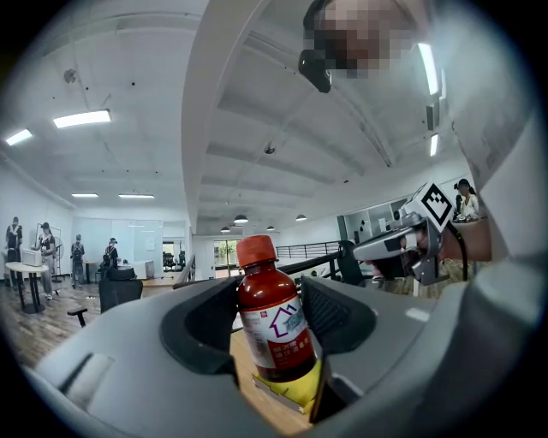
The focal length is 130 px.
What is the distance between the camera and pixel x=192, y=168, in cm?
137.0 cm
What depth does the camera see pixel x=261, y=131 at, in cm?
265.9 cm
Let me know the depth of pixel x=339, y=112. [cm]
209.9 cm
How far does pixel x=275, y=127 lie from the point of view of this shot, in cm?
238.7 cm
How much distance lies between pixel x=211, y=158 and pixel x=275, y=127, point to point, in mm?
2011 mm
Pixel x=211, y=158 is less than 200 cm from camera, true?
no
